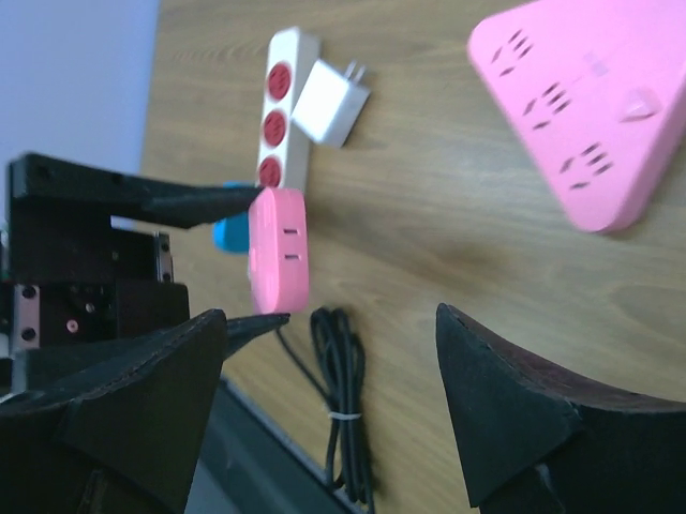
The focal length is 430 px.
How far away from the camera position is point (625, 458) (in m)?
0.053

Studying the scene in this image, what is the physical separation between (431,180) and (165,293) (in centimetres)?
20.6

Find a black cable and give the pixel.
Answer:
(343,412)

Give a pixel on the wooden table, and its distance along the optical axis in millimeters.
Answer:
(429, 236), 328 millimeters

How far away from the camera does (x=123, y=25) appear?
27.23 inches

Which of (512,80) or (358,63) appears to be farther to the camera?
(358,63)

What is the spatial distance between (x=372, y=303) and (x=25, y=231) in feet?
0.818

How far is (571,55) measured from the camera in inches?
8.72

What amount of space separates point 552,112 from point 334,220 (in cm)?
21.2

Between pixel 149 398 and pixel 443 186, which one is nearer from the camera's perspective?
pixel 149 398

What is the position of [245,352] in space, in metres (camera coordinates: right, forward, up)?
(-0.118, 0.506, -0.111)

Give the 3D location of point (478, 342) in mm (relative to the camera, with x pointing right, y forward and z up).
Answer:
(33, 106, -20)

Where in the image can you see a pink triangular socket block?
(584, 102)

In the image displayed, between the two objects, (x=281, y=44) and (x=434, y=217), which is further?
(x=281, y=44)

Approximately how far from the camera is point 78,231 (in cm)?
22.1

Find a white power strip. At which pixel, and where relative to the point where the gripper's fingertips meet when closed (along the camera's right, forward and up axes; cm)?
(284, 102), offset (-5.2, 25.5, 17.0)

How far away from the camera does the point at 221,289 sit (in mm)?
544

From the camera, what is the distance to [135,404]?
8.5cm

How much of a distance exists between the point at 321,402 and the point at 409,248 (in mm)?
182

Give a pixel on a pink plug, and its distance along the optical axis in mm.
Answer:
(278, 248), 203 mm

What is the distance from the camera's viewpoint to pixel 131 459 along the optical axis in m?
0.083

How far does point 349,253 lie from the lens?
38.6cm
